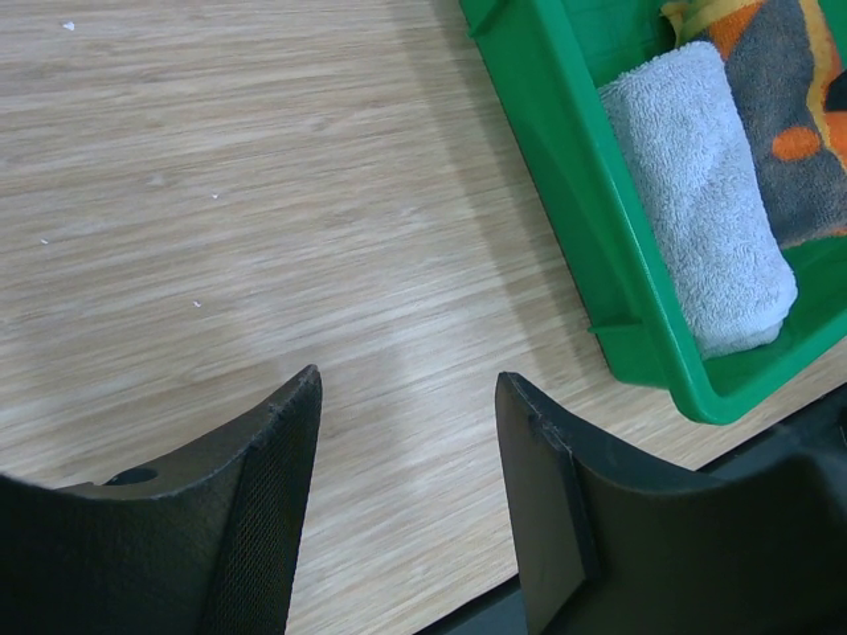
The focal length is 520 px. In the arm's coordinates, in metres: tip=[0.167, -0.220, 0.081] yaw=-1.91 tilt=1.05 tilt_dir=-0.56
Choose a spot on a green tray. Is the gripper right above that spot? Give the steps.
Green tray: pixel (548, 52)
Spot straight below the gripper: (352, 386)
Error right in the image ≈ 0.056 m
Error up in the image ≈ 0.124 m
Image right, in the arm's axes = (cos(yaw), sin(yaw)) = (cos(-1.91), sin(-1.91)) = (-0.333, -0.943)
Image up, in the arm's axes = (-sin(yaw), cos(yaw)) = (0.943, -0.333)
Move = error right × image right + error up × image up = 0.056 × (-0.333, -0.943) + 0.124 × (0.943, -0.333) = (0.098, -0.094) m
New position = tip + move = (0.167, -0.220) + (0.098, -0.094) = (0.265, -0.314) m
Distance to move = √(0.098² + (-0.094)²) = 0.136 m
Lined up (within 0.02 m)? 0.136 ≥ 0.02, so no
